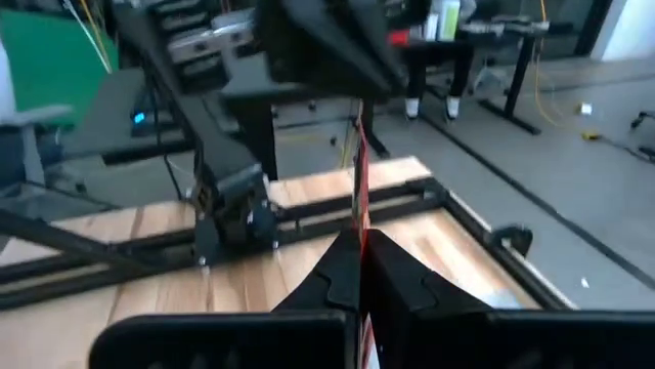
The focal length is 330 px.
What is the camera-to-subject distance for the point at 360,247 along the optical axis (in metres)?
0.089

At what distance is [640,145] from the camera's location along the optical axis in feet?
8.587

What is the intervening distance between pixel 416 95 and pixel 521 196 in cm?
141.2

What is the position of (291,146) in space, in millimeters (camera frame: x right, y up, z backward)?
(-346, 309, -2630)

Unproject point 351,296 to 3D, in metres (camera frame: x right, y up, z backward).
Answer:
(0.003, -0.021, -0.062)

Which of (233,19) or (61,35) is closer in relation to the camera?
(233,19)

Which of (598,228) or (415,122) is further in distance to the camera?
(415,122)

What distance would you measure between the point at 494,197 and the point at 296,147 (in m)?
1.468

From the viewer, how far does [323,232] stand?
1.778ft

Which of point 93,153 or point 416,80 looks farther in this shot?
point 416,80

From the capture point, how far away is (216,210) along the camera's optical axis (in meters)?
0.460

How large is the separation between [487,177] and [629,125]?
1.772 metres

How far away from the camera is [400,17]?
0.239 metres

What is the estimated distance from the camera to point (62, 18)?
8.147 ft

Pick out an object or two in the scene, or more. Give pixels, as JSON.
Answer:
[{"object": "red tea sachet", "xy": [360, 168]}]

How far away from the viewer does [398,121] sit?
10.190 feet

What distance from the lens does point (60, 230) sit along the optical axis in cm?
41.2

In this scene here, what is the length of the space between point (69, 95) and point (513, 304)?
3.302 meters
